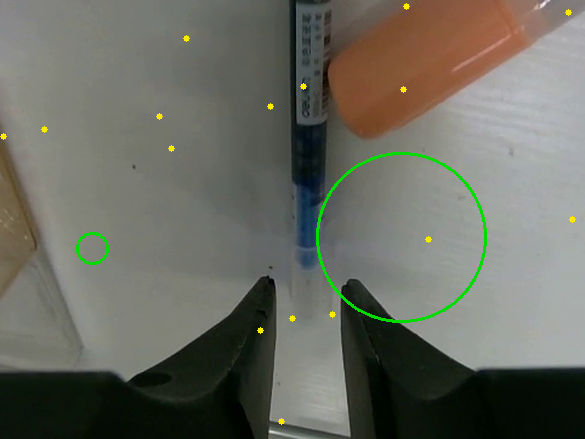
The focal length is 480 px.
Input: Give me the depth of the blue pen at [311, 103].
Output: around 12.1 cm
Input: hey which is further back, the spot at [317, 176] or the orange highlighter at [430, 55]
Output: the spot at [317, 176]
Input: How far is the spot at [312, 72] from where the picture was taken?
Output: around 11.5 cm
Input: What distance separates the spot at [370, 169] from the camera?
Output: around 13.9 cm
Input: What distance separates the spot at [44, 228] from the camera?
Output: around 17.8 cm
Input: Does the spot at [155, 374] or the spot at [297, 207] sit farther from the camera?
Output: the spot at [297, 207]
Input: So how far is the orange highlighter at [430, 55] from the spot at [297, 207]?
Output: around 6.2 cm
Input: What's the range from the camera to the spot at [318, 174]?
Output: around 13.6 cm
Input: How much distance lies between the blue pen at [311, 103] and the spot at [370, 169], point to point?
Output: around 3.0 cm
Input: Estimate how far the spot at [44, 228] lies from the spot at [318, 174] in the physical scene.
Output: around 10.8 cm
